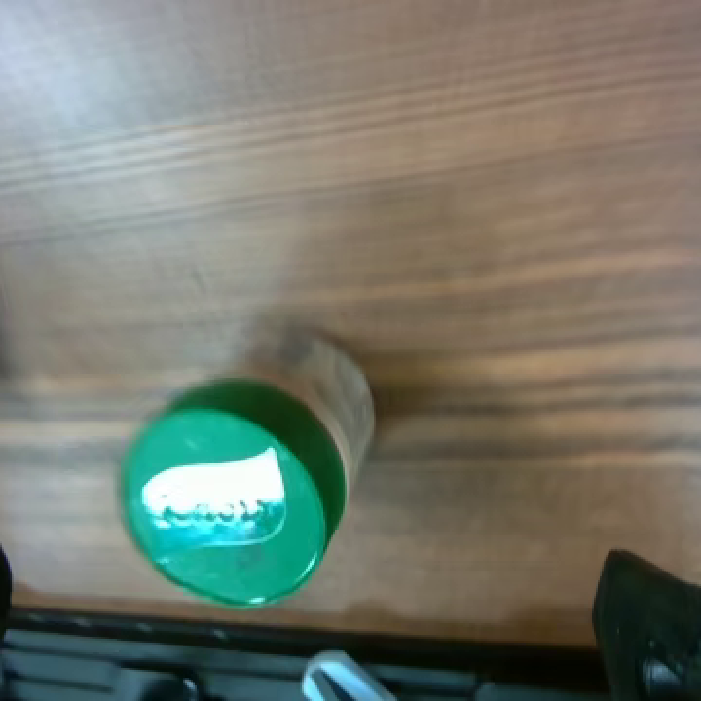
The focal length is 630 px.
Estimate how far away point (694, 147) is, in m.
0.19
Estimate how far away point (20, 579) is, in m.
0.33
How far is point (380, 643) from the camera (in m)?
0.28
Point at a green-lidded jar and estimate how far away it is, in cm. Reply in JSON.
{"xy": [240, 468], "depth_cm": 17.1}
